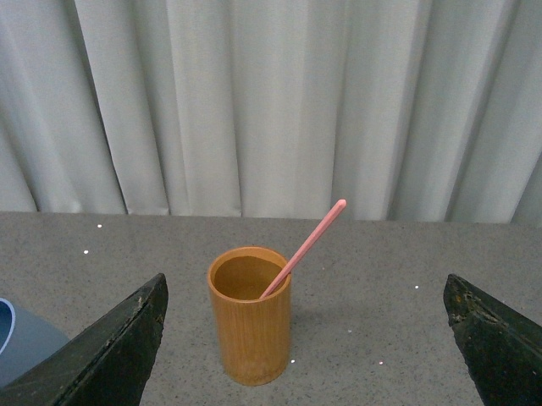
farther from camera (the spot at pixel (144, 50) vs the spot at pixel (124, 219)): The spot at pixel (124, 219).
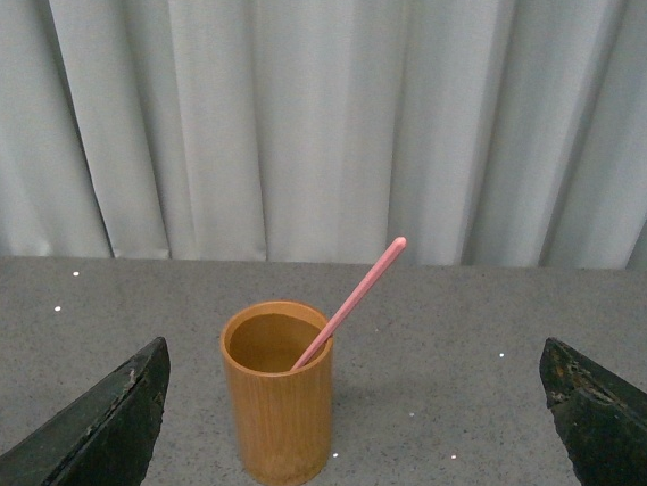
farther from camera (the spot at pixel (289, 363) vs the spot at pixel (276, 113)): The spot at pixel (276, 113).
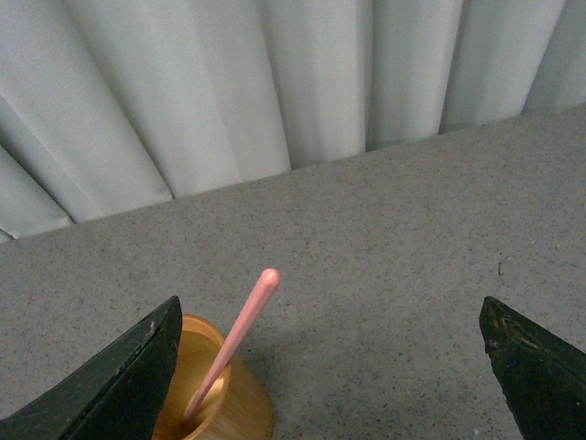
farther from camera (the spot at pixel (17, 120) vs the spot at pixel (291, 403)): The spot at pixel (17, 120).
